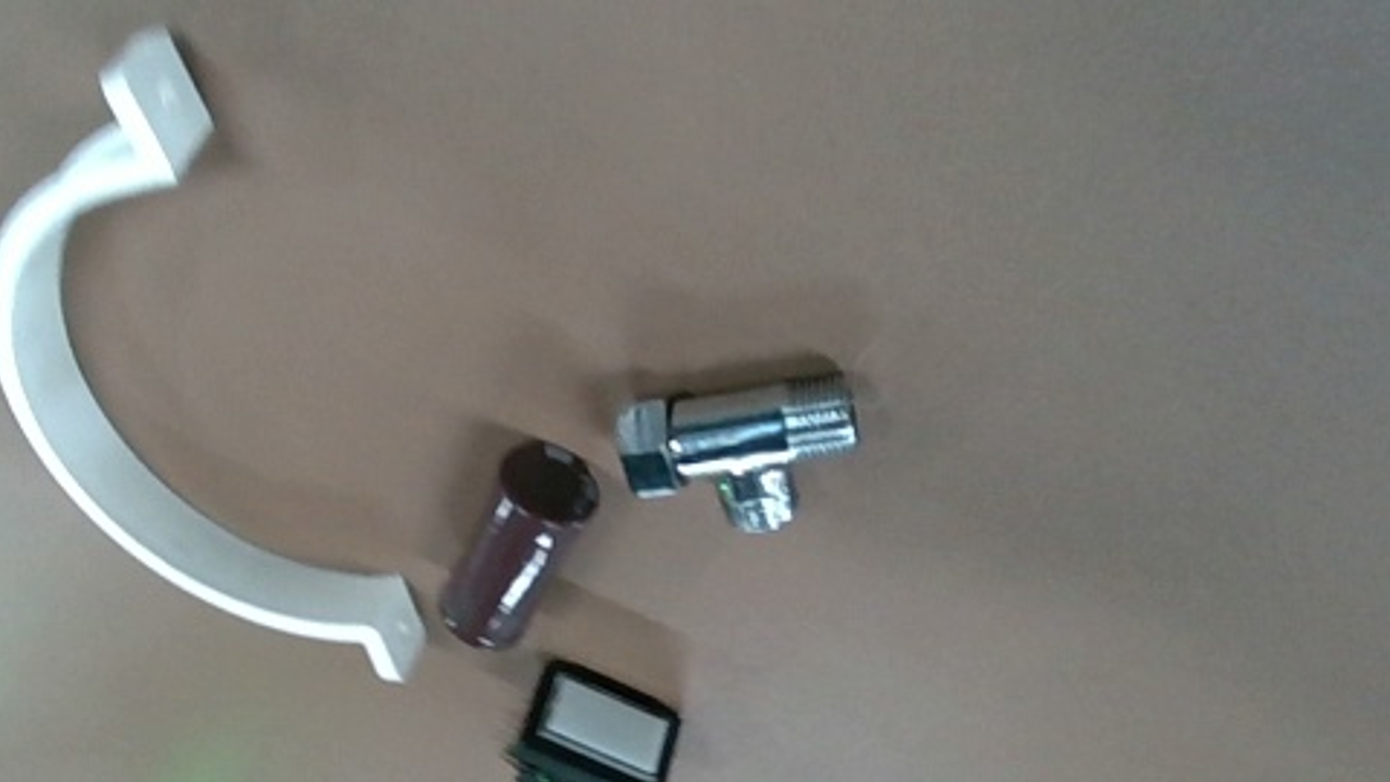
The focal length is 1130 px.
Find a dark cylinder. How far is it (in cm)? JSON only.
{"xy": [516, 543], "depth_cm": 30.6}
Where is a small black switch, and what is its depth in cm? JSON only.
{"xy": [597, 737], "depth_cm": 36.2}
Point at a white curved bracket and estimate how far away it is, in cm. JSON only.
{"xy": [111, 435], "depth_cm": 35.1}
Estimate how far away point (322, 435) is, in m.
0.333
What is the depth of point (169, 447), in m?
0.351
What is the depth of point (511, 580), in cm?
31.3
